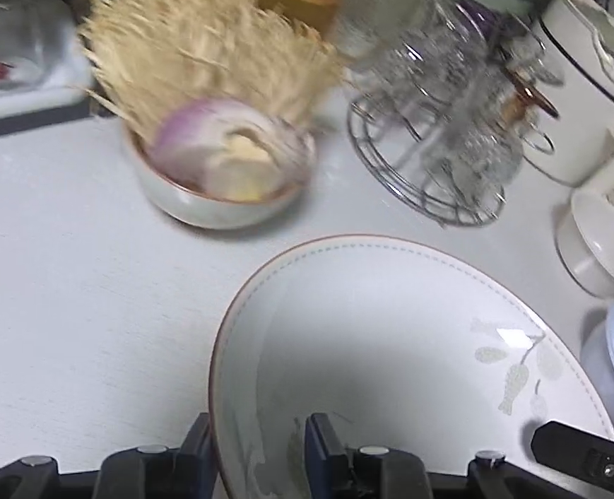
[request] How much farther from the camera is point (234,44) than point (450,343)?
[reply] 3.4 inches.
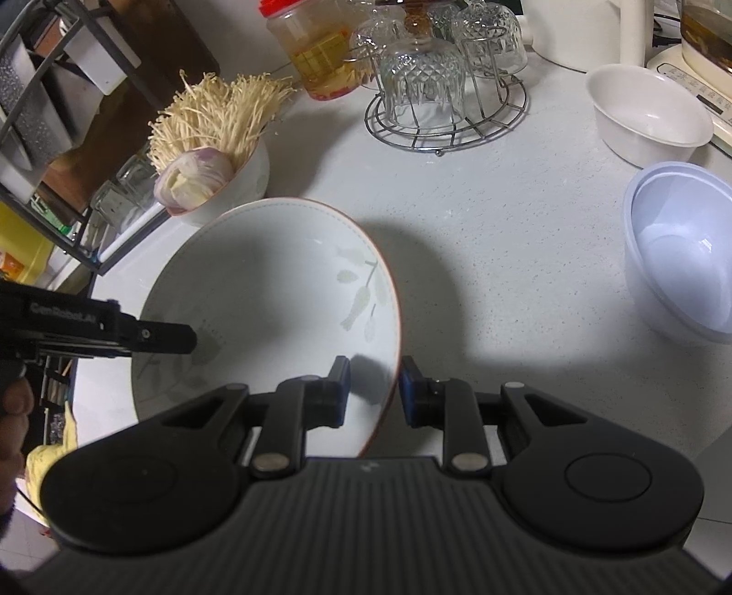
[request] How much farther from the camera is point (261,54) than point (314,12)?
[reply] 3.8 inches.
